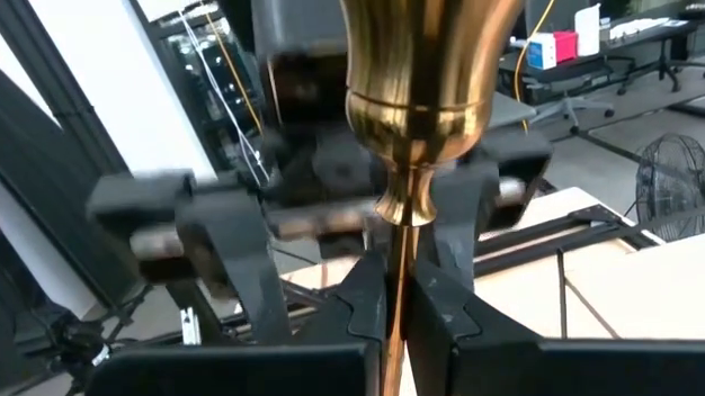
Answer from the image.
Straight-line distance, the thin stem at 395,279 to point 322,192: 3 inches.
Straight-line distance, point 592,187 to point 167,324: 109 inches.
Straight-line distance, point 305,127 to point 512,306: 20 inches.
